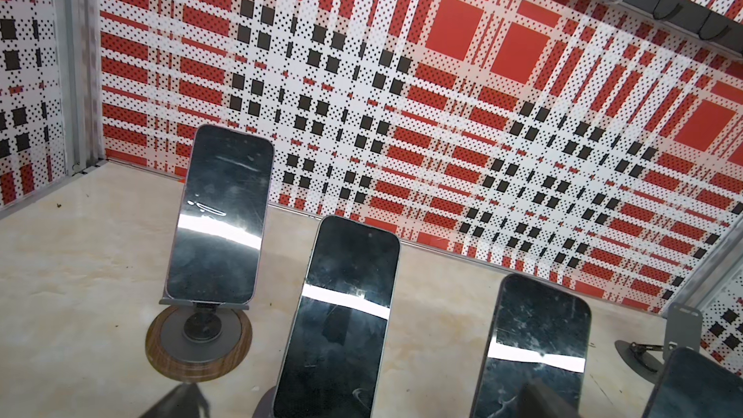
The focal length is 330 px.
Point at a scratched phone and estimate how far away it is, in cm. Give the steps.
Pixel: (218, 236)
Edge pixels: (206, 302), (239, 132)
Size in pixels = sqrt((239 - 206)^2 + (302 - 132)^2) = 173 px
Real size ≈ 14.5 cm
Depth = focal length * real size / size in pixels = 330 * 14.5 / 173 = 27.7 cm
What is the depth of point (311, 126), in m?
0.587
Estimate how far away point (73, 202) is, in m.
0.438
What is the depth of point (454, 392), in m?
0.369
